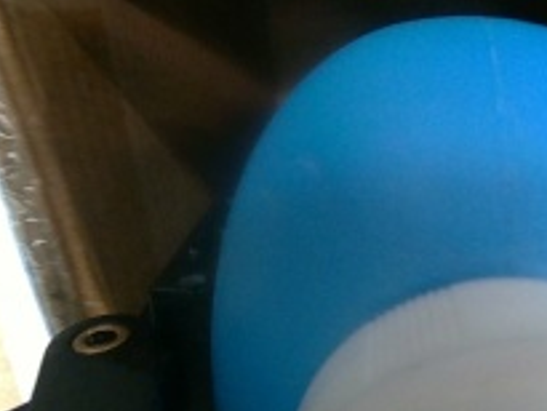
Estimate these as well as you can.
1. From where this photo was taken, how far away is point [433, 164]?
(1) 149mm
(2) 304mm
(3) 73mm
(3) 73mm
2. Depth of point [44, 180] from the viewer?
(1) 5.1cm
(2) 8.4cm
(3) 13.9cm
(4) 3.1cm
(2) 8.4cm
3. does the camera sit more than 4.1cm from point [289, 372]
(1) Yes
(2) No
(1) Yes
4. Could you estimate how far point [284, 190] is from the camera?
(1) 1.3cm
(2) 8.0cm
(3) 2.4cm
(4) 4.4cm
(2) 8.0cm
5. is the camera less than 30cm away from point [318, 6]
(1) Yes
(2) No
(1) Yes
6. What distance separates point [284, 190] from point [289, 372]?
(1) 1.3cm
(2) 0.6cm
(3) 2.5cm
(3) 2.5cm
